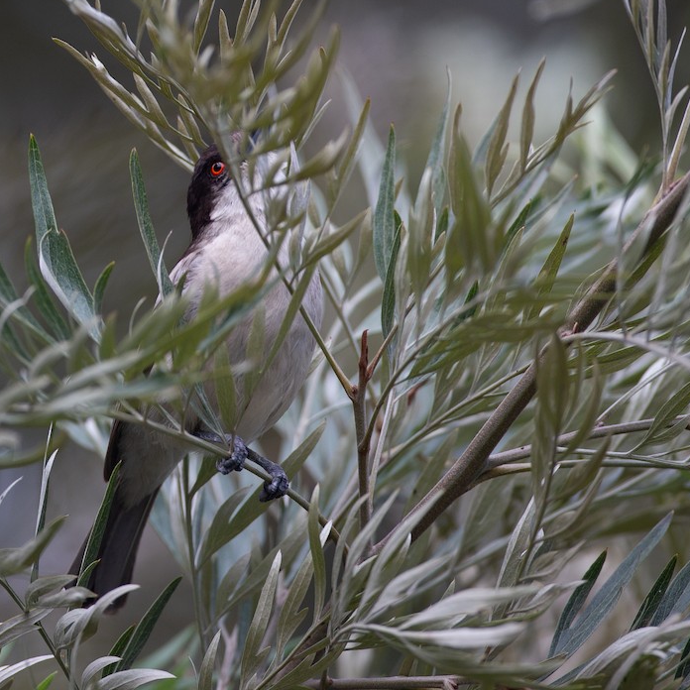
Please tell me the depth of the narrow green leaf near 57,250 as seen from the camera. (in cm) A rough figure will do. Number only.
49
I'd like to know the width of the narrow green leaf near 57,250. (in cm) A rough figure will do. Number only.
1
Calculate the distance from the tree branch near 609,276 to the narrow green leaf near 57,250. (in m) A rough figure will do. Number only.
0.19
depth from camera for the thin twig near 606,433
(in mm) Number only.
505
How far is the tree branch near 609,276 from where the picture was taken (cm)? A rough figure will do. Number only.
48
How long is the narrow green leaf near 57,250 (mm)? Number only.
72
